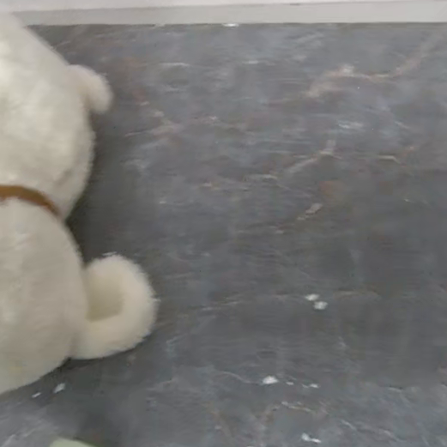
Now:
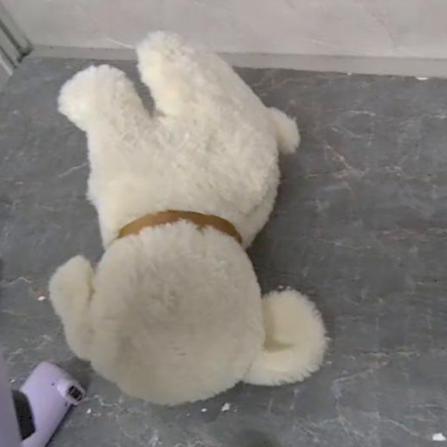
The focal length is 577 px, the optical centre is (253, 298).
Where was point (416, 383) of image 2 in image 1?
[246, 332]
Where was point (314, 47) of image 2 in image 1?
out of view
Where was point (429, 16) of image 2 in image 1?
out of view
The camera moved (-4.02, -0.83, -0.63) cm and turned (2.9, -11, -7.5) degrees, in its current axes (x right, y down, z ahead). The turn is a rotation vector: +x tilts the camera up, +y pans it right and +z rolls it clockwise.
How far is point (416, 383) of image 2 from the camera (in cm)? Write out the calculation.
Same point in image 1: (246, 332)
Lens distortion: small, but non-square pixels can throw off triangulation
Depth by eye ≈ 34.7 cm
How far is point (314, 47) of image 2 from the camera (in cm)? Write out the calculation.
Same point in image 1: out of view, so can't triangulate
Depth by eye ≈ 54.1 cm
